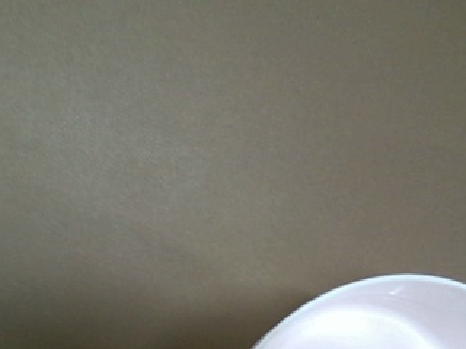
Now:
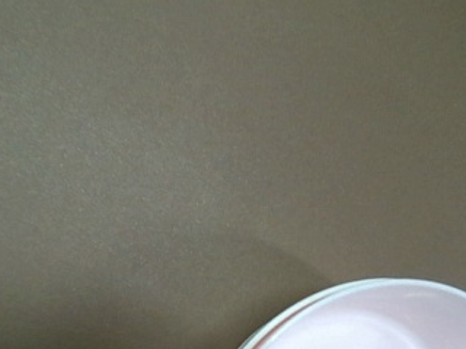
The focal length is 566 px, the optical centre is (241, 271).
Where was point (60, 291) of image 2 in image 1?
[236, 325]
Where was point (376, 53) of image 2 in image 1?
[454, 105]
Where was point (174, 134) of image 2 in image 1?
[306, 195]
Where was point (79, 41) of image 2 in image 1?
[230, 133]
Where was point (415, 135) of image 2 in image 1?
out of view
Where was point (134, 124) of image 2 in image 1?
[277, 191]
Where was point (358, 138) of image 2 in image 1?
[446, 177]
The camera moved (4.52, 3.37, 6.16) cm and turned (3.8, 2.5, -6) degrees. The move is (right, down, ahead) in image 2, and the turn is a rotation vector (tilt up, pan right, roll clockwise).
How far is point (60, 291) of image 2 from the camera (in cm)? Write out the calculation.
In image 1: (236, 325)
Lens distortion: small
Without the rotation = (236, 325) rotated by (-3.8, -2.5, 6) degrees = (204, 361)
Disparity in x = 204 - 60 = 144 px
Pixels from centre = 204 - 241 = -37 px
Depth = (focal length × move right - pixels from centre × move ahead) / disparity = (566 × 4.52 - (-37) × 6.16) / 144 = (2558.32 - (-227.92)) / 144 = 2786.24 / 144 = 19.3 cm
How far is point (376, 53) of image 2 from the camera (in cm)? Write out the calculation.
In image 1: (454, 105)
Lens distortion: small
Without the rotation = (454, 105) rotated by (-3.8, -2.5, 6) degrees = (437, 168)
Disparity in y = 168 - 53 = 115 px
Pixels from centre = 168 - 271 = -103 px
Depth = (focal length × move down - pixels from centre × move ahead) / disparity = (566 × 3.37 - (-103) × 6.16) / 115 = (1907.42 - (-634.48)) / 115 = 2541.9 / 115 = 22.1 cm
